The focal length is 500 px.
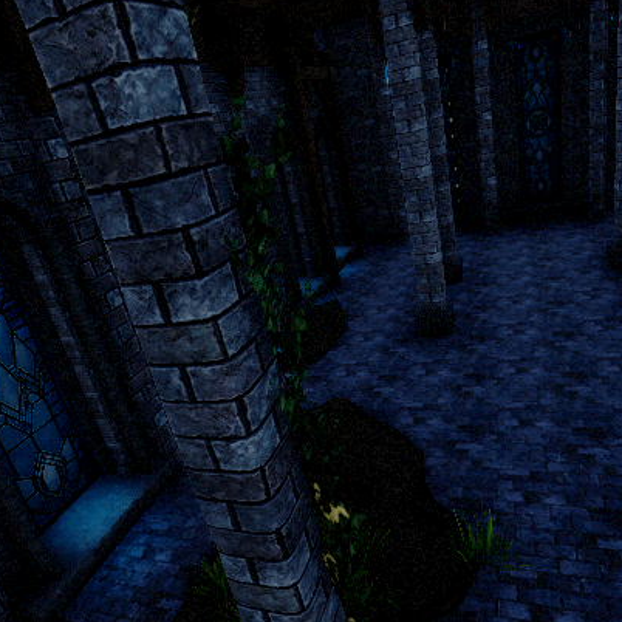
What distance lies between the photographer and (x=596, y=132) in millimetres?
14676

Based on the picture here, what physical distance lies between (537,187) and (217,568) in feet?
50.0

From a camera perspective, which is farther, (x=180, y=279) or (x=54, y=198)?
(x=54, y=198)

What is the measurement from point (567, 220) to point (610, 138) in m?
2.52

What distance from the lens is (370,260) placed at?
53.4ft

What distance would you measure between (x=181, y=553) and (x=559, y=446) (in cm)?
505

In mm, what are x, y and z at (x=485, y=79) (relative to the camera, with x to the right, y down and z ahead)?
(5142, -6832, 15037)

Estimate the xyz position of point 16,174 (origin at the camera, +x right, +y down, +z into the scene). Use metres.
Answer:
(-3.28, -1.51, 5.48)

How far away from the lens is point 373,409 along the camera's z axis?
8.18 metres

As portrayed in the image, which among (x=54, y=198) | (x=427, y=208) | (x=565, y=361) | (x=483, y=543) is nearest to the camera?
(x=483, y=543)

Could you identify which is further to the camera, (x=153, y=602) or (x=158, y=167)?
(x=153, y=602)

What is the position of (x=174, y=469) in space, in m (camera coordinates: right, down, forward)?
(-1.98, 2.29, 7.00)

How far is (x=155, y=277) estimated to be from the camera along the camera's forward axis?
2073 millimetres

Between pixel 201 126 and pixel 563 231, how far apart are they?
49.7 ft

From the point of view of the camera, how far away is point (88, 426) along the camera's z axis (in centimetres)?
649

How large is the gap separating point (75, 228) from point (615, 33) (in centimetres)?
1510

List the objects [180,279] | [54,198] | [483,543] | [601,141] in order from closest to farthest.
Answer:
[180,279], [483,543], [54,198], [601,141]

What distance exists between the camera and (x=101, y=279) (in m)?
6.42

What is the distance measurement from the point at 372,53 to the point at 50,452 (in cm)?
1465

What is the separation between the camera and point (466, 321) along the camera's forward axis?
10582 mm

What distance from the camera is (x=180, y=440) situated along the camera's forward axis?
7.95 feet

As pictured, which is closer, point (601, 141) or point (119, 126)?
point (119, 126)

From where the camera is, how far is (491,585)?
4.86 metres
